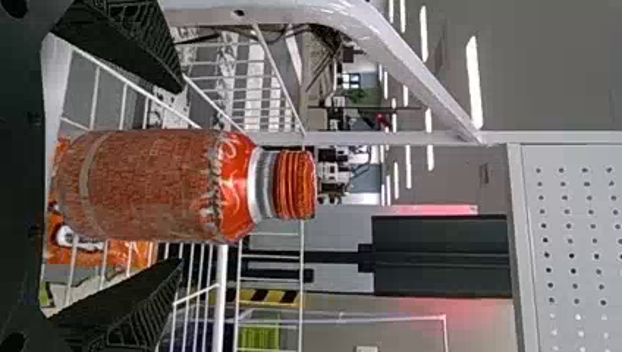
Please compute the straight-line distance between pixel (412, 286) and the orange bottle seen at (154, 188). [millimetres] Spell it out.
One thousand two hundred ninety-one millimetres.
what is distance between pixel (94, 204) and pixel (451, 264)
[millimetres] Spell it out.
One thousand three hundred eighteen millimetres.
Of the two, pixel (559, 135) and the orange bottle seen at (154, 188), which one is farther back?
Pixel (559, 135).
